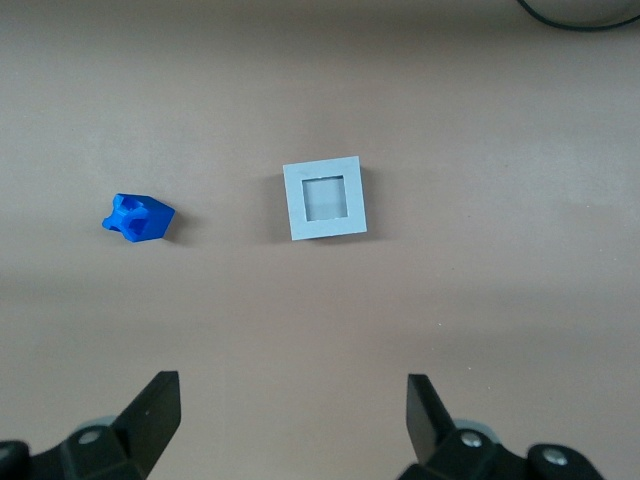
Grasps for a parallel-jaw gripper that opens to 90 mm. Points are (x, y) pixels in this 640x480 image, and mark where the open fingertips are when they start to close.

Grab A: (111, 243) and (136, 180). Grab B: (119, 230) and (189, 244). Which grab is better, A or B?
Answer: A

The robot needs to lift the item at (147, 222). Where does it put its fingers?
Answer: [[112, 239], [151, 193]]

